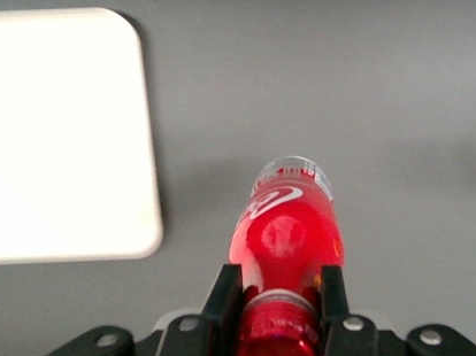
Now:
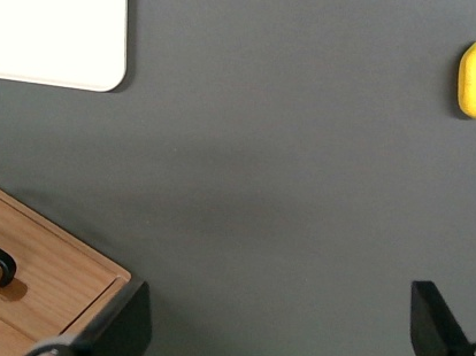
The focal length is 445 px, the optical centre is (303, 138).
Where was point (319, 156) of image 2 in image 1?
[384, 277]
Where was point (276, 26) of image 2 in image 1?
[321, 155]
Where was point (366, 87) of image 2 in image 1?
[424, 201]
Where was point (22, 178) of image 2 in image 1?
out of view
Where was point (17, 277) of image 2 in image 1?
out of view
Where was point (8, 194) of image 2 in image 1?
out of view
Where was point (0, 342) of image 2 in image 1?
out of view
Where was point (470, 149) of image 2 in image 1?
out of view
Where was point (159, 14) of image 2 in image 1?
[189, 162]
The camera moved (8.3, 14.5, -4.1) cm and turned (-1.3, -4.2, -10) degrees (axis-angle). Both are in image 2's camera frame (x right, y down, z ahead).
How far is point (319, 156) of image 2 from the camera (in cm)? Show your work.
Match in image 1: (384, 277)
Lens distortion: small
With the camera's turn undone = (384, 277) rotated by (1.3, 4.2, 10) degrees = (392, 283)
Disparity in y = 283 - 156 = 127 px
Pixels from centre = 283 - 138 = 145 px
Depth = (focal length * move down - pixels from centre * move ahead) / disparity = (445 * 14.5 - 145 * (-4.1)) / 127 = (6452.5 - (-594.5)) / 127 = 7047 / 127 = 55.5 cm
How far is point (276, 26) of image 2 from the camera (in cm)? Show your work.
Match in image 1: (321, 155)
Lens distortion: small
With the camera's turn undone = (321, 155) rotated by (1.3, 4.2, 10) degrees = (351, 151)
Disparity in y = 151 - 26 = 125 px
Pixels from centre = 151 - 138 = 13 px
Depth = (focal length * move down - pixels from centre * move ahead) / disparity = (445 * 14.5 - 13 * (-4.1)) / 125 = (6452.5 - (-53.3)) / 125 = 6505.8 / 125 = 52.0 cm
